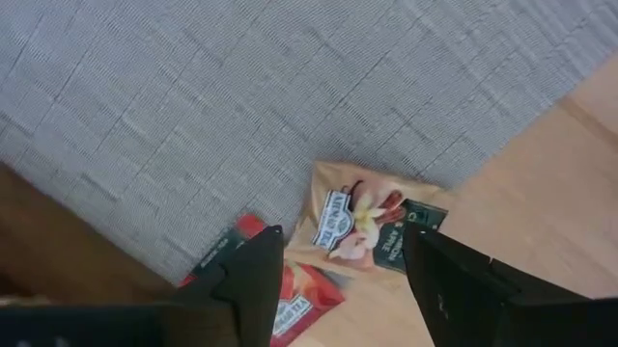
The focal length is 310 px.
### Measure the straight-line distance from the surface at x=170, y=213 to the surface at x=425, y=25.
~6.4 inches

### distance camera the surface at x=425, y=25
~5.5 inches

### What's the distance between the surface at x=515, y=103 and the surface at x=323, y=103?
~3.6 inches

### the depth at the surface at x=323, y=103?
~6.0 inches

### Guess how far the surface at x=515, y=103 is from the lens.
~5.9 inches

